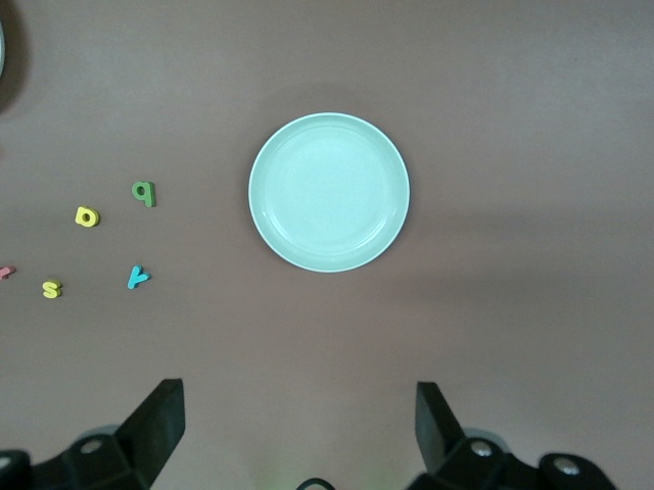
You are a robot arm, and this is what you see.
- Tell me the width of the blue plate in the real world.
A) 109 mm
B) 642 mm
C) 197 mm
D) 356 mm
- C) 197 mm
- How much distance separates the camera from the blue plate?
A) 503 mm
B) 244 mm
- A) 503 mm
